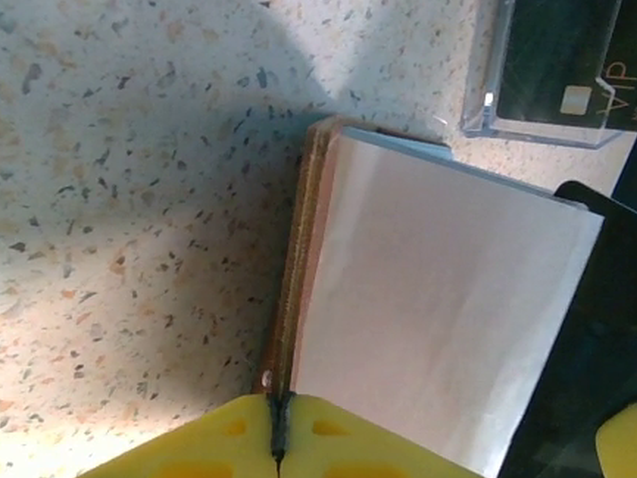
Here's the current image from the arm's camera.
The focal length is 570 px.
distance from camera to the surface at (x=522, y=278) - 12 cm.
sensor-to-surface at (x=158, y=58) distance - 10 cm.
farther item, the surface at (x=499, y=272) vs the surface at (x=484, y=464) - The surface at (x=484, y=464).
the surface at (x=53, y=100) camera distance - 9 cm.
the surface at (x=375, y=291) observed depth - 11 cm.
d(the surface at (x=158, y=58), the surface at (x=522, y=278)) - 8 cm.
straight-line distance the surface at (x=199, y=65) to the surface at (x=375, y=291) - 6 cm.
